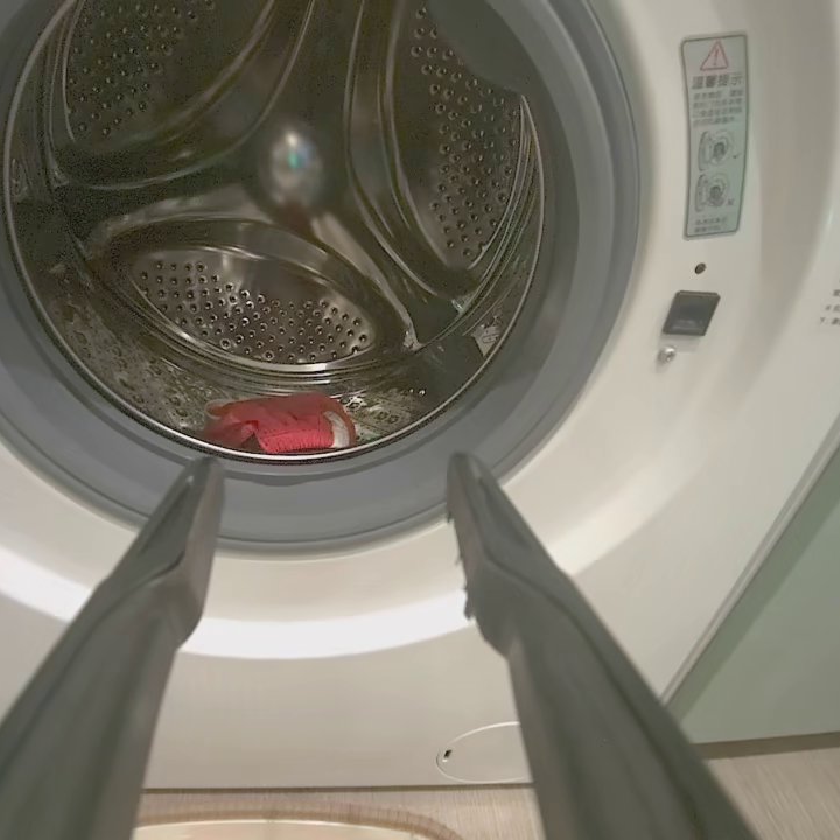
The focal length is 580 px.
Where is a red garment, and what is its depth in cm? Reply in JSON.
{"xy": [293, 424], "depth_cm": 44.4}
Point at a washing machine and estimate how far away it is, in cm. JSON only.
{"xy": [558, 229], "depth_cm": 26.8}
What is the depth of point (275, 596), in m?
0.382
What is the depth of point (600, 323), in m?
0.277
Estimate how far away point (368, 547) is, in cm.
36.4
